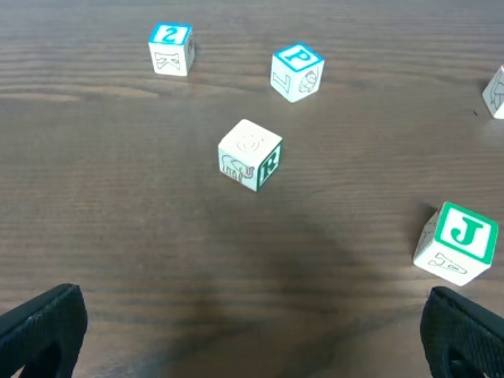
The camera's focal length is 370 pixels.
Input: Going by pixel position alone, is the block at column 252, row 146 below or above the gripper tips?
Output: above
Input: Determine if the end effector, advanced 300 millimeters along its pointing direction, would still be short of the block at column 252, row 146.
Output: no
